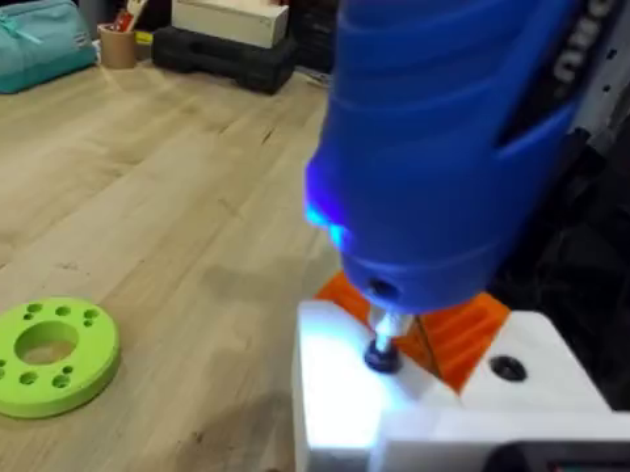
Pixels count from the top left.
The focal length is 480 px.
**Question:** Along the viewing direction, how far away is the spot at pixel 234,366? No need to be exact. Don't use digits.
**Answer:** thirty-three centimetres

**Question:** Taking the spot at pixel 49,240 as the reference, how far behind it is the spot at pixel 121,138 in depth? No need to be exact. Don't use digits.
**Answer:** eighteen centimetres

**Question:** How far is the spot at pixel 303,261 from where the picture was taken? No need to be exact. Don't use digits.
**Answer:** forty-five centimetres

